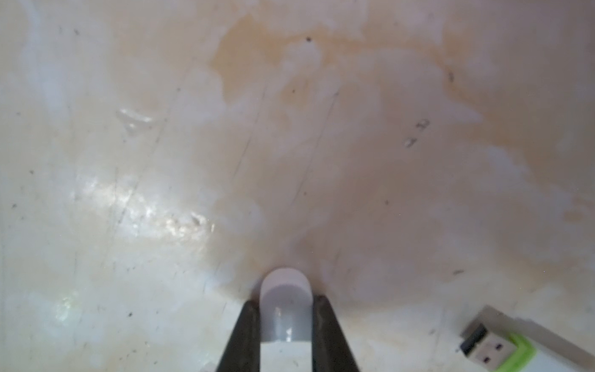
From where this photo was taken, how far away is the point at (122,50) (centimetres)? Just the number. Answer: 6.7
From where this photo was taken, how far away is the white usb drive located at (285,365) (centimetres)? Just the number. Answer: 11.0
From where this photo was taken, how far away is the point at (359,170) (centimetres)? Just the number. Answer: 8.3
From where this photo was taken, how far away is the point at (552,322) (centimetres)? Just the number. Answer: 10.8
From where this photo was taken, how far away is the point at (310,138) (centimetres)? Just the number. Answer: 7.8
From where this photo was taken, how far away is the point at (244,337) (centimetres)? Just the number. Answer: 8.3
